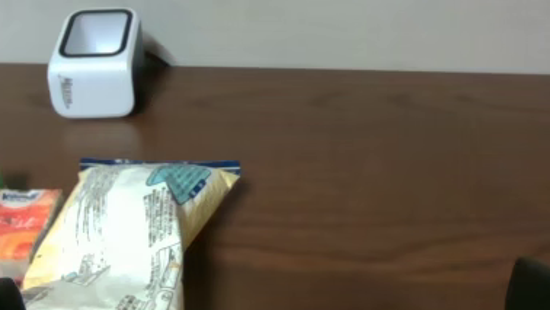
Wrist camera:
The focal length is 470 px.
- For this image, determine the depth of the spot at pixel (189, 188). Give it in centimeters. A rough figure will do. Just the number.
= 31
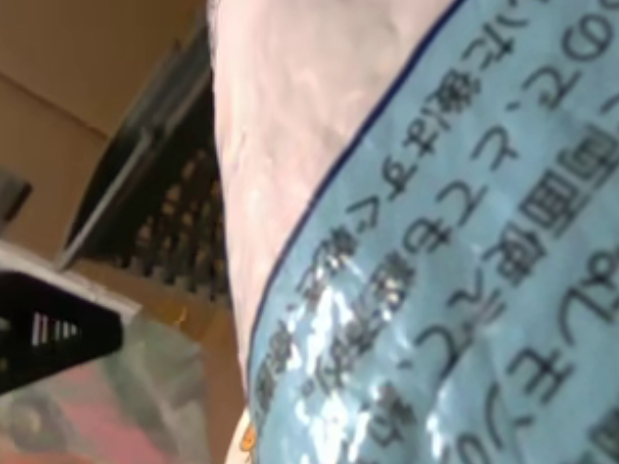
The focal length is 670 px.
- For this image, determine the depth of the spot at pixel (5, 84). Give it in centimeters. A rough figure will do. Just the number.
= 87
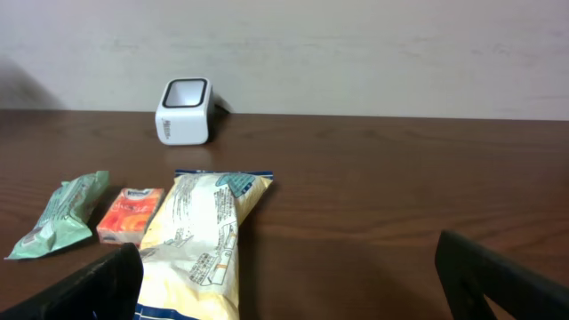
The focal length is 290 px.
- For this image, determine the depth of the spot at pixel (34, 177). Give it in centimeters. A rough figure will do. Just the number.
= 43
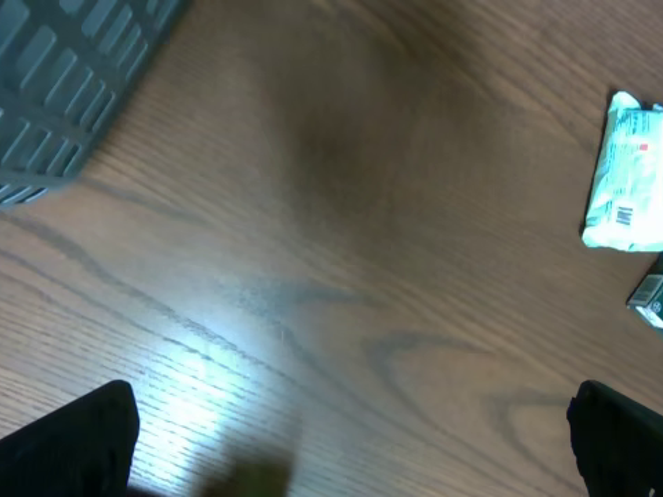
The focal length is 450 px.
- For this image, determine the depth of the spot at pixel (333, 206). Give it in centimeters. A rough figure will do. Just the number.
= 34
